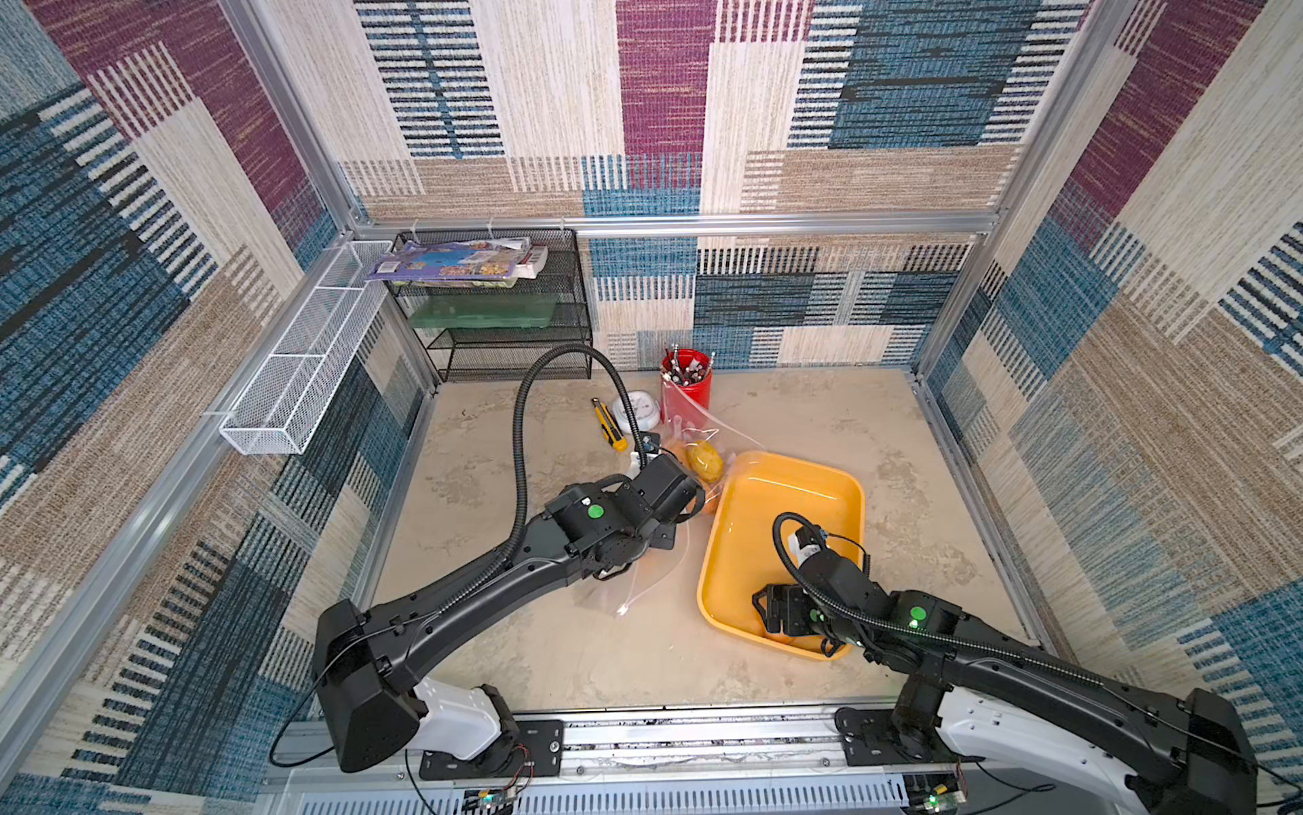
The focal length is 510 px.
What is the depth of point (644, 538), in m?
0.560
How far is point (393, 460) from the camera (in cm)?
110.8
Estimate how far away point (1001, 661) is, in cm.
50.4
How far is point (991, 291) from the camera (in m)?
1.020
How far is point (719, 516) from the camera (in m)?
0.910
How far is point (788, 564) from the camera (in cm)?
59.1
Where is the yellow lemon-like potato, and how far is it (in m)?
(704, 460), 0.956 m
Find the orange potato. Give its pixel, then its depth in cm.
(675, 445), 98.4 cm
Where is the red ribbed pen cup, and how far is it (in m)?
(686, 373), 1.015 m
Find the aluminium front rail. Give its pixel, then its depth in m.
(634, 761), 0.744 m
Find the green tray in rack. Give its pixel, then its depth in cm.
(488, 311), 99.9 cm
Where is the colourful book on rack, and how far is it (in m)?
(482, 261), 0.831 m
